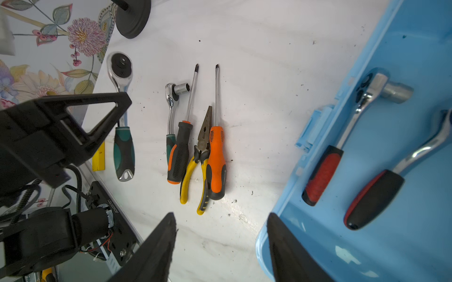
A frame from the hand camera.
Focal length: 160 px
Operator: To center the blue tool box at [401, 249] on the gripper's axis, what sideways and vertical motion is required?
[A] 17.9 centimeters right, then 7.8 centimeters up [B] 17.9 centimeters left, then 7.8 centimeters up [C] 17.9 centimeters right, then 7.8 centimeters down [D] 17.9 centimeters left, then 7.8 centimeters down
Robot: [C] 17.9 centimeters right, then 7.8 centimeters down
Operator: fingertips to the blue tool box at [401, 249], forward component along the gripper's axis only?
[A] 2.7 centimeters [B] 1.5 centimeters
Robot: [A] 2.7 centimeters
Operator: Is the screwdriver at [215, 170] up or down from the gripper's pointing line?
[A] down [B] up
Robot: [A] down
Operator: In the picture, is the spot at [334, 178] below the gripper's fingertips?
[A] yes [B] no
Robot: [B] no
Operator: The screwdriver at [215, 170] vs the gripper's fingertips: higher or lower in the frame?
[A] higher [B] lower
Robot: [A] higher
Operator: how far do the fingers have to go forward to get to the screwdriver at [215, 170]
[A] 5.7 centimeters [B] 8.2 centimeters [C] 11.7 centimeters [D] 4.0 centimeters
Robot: [C] 11.7 centimeters
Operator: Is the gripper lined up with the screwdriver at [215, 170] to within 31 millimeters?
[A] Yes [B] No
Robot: [B] No
